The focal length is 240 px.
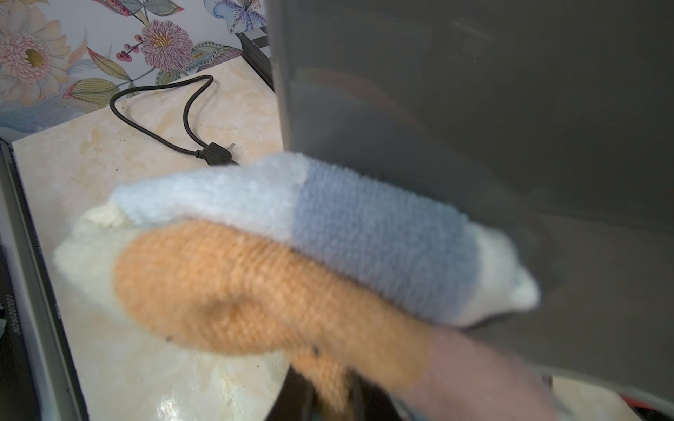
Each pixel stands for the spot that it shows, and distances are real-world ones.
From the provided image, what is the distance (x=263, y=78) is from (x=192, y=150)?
0.622 ft

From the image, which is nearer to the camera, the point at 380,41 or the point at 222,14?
the point at 380,41

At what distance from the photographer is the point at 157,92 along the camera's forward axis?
412 mm

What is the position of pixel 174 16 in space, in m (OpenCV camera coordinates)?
(-0.274, -0.307, 0.417)

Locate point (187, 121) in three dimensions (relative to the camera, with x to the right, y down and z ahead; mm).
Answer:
(-220, -116, 365)

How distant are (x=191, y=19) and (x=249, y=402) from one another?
22.13 inches

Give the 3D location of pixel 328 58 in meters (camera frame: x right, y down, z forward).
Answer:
(0.000, -0.030, 0.053)

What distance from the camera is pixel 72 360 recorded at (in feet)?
0.693

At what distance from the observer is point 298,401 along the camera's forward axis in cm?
6.0

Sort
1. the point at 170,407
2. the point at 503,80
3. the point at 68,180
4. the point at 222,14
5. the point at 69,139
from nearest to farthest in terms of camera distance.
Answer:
the point at 503,80
the point at 170,407
the point at 68,180
the point at 69,139
the point at 222,14

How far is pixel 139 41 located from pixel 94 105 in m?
0.134

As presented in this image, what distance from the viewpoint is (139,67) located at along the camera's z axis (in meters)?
0.430

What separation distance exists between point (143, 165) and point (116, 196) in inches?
13.12

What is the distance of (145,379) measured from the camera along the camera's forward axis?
207mm

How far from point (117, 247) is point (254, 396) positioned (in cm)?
20.5

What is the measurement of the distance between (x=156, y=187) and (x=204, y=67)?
0.550m

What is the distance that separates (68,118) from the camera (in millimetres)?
406

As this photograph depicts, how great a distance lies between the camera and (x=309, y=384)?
6.4 centimetres

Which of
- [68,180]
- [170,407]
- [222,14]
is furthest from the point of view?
[222,14]

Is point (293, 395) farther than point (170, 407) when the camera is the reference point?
No

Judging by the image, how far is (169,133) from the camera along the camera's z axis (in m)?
0.363

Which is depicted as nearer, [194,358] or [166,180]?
[166,180]

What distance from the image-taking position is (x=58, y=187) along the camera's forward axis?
0.302 metres
